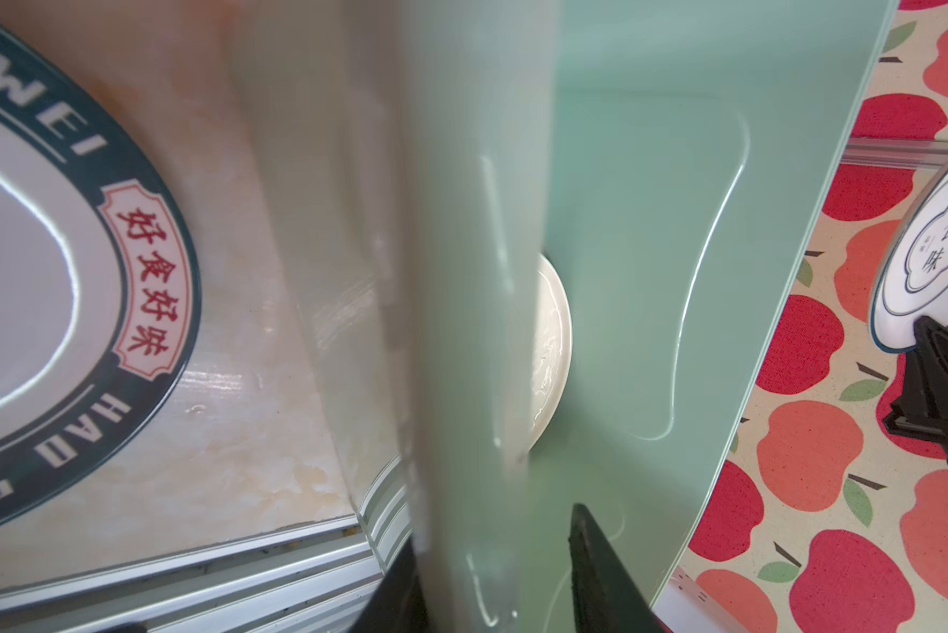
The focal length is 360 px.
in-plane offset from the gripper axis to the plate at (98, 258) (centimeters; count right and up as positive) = [-16, 4]
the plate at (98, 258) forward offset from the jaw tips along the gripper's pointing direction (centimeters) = 7
